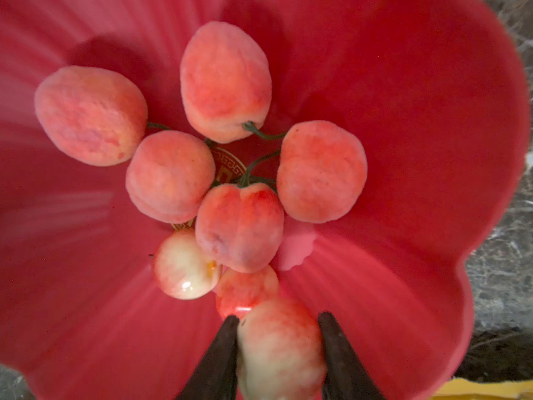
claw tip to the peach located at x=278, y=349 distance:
0.025 m.
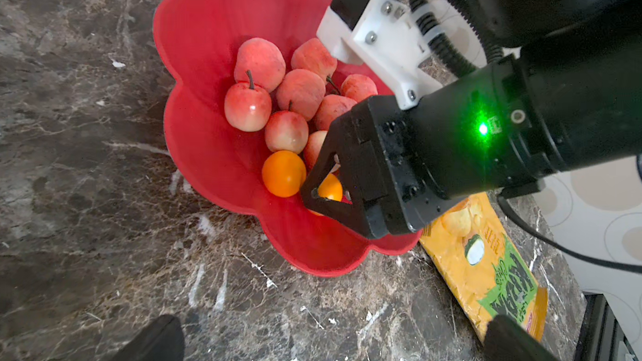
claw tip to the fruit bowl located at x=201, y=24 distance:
0.210 m.
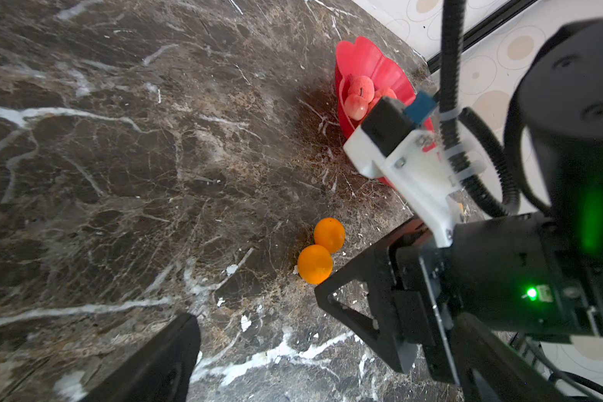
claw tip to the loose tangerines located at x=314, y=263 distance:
0.137 m.
